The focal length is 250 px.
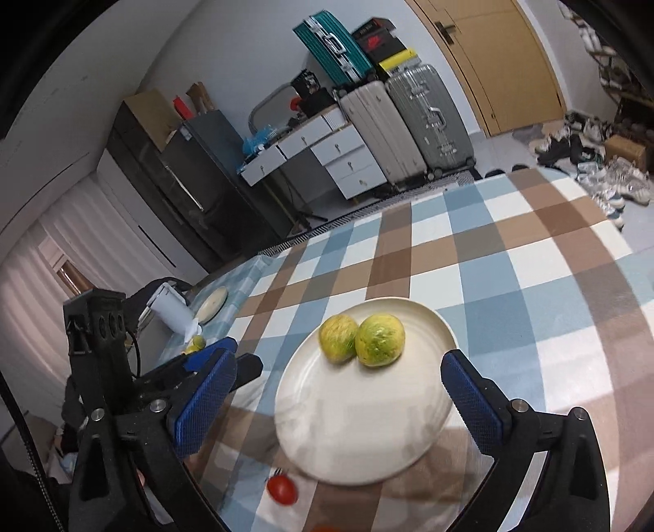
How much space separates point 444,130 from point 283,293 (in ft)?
4.667

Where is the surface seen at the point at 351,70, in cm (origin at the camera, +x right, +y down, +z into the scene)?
(7.8, -130.3, 112.8)

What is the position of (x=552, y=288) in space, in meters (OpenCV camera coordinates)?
(0.212, 0.005, 0.182)

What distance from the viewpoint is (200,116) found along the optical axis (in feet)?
5.091

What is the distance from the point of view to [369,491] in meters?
0.155

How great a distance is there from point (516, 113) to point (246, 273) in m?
2.284

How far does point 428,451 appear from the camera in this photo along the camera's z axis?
0.518 ft

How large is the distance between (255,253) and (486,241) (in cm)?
229.3

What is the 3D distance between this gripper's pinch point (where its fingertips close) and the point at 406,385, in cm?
11.7

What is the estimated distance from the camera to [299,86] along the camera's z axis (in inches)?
49.93

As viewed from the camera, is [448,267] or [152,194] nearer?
[448,267]

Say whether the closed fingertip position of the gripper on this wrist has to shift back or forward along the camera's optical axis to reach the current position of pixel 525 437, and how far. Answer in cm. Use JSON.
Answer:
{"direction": "back", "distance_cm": 8.1}

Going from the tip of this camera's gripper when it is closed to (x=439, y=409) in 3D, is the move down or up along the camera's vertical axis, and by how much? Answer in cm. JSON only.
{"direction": "down", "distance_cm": 6.6}

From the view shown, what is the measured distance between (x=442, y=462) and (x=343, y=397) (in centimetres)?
12.3

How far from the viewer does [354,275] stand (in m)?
0.393

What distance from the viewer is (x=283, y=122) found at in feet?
5.842

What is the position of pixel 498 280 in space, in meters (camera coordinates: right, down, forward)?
(0.172, -0.003, 0.232)

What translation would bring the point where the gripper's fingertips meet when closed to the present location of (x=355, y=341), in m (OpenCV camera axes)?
(0.015, 0.019, 0.105)

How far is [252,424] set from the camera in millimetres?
278

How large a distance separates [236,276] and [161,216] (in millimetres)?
2185

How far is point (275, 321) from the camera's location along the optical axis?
0.423 meters

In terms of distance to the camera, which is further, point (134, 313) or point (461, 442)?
point (134, 313)

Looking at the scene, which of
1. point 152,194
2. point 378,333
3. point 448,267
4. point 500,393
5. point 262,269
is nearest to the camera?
point 500,393

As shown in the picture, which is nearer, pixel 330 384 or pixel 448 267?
pixel 330 384

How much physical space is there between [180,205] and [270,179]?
1.082 meters

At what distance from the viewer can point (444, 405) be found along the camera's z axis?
0.172 m

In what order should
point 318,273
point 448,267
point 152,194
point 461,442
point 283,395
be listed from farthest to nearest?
point 152,194 → point 318,273 → point 448,267 → point 283,395 → point 461,442
